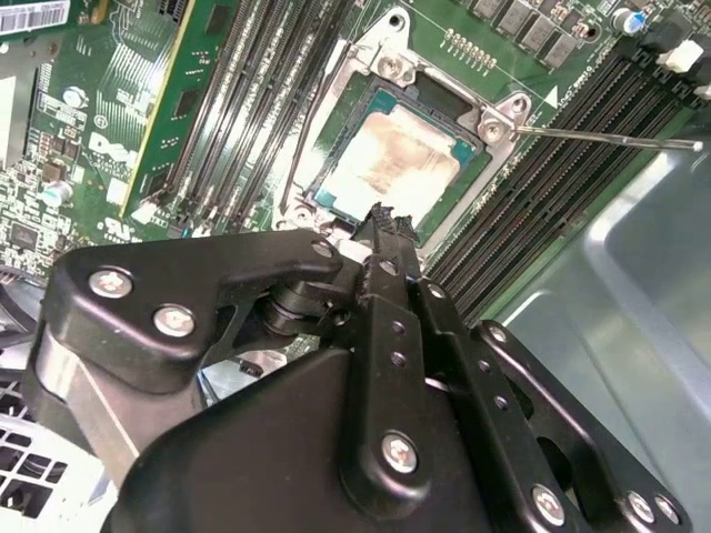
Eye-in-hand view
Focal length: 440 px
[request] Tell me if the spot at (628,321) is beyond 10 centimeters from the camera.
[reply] Yes.
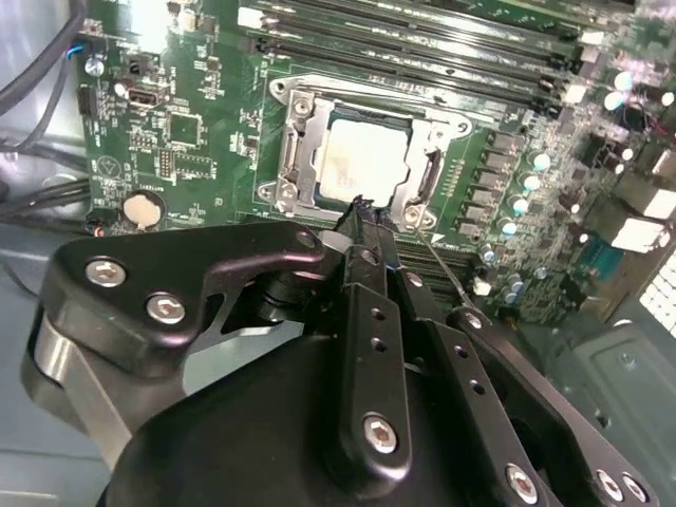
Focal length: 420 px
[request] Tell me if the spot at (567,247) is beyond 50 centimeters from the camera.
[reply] No.
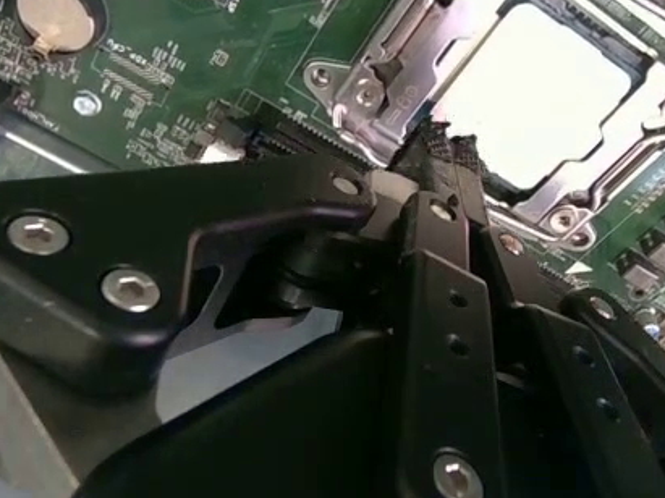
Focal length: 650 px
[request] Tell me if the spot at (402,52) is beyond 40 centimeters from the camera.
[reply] No.
